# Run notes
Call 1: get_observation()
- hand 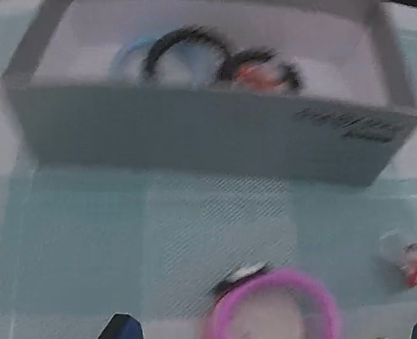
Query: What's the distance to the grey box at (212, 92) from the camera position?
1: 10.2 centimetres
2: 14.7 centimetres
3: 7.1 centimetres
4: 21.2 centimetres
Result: 2
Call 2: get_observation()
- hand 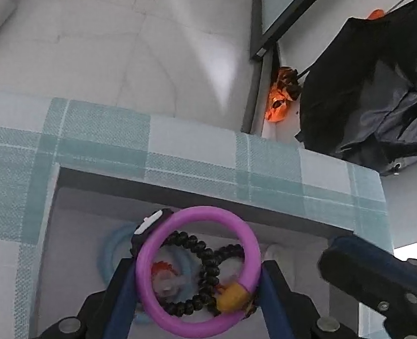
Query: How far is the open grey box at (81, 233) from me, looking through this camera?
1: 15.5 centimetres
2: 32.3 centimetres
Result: 1
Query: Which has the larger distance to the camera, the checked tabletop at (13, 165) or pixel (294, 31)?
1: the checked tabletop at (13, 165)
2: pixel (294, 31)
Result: 2
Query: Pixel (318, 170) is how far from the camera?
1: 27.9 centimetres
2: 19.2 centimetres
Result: 1
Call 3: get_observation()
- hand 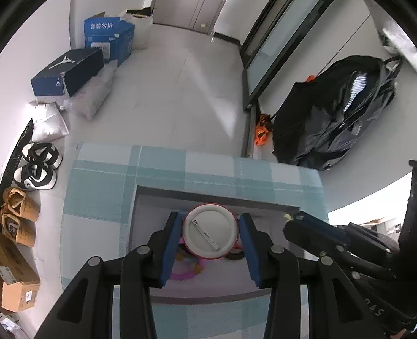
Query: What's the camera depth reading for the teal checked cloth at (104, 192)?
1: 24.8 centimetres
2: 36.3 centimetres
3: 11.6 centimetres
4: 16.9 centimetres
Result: 4
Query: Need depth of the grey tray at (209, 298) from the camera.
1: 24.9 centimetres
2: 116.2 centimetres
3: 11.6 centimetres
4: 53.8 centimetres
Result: 3
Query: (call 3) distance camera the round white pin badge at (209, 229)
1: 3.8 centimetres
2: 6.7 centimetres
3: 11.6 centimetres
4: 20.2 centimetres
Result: 3
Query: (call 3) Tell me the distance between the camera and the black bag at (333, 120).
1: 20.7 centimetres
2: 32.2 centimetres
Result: 2
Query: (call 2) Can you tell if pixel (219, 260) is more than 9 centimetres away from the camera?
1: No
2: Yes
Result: 2
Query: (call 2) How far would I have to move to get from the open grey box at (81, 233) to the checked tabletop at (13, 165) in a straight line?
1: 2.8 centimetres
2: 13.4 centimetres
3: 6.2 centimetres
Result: 3
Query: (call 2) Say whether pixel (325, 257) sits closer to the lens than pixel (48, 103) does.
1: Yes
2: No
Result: 1
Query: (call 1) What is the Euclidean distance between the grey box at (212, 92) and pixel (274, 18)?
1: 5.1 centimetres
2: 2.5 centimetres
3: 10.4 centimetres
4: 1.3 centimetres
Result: 3
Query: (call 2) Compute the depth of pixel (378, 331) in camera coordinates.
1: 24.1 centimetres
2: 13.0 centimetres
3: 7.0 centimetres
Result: 1
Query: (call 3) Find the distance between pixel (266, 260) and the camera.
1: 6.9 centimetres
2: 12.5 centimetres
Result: 1
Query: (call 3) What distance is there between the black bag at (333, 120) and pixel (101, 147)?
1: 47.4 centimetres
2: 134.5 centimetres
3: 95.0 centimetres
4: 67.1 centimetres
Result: 1
